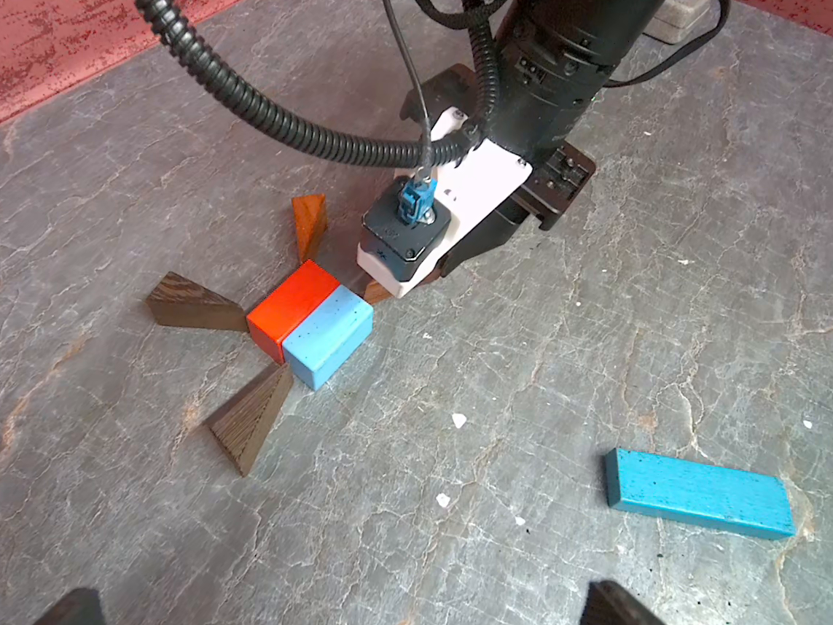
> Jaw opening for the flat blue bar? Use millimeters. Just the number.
33
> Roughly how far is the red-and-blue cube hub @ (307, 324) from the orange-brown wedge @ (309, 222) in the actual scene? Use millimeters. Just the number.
82
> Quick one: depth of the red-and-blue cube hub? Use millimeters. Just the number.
311
